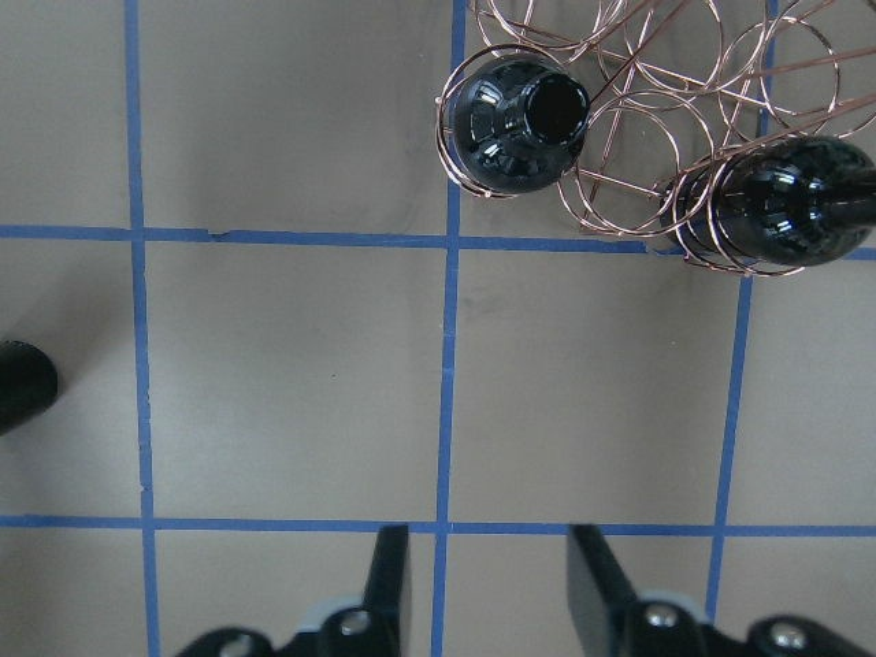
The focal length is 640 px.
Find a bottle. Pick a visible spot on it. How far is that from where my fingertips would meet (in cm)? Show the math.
Where the fingertips would meet: at (487, 557), depth ~ 16.0 cm
Bottle: at (518, 115), depth ~ 25.0 cm
Forward = object depth - fingertip depth = 25.0 - 16.0 = 9.0 cm
Right of the fingertips ~ 1.9 cm
Down from the fingertips ~ -14.1 cm
Total distance = sqrt(forward**2 + right**2 + down**2) = sqrt(9.0**2 + 1.9**2 + (-14.1)**2) = 16.8 cm
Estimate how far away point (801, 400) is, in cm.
52.8
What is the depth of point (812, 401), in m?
0.53
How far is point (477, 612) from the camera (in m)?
0.55
